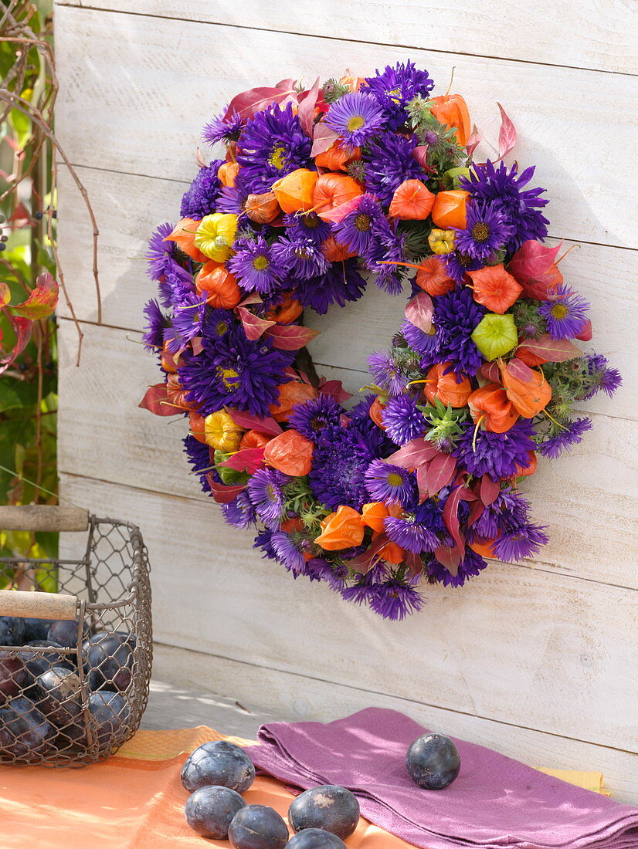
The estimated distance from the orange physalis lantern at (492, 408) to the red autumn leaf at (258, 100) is 285 millimetres.
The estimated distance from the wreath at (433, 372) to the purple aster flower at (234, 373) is 150 millimetres.
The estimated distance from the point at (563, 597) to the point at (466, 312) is 235 millimetres.
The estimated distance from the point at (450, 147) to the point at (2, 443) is 523 millimetres.
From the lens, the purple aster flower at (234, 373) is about 980 millimetres away.
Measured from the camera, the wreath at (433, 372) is 926 millimetres away.
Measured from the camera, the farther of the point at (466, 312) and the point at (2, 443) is the point at (2, 443).
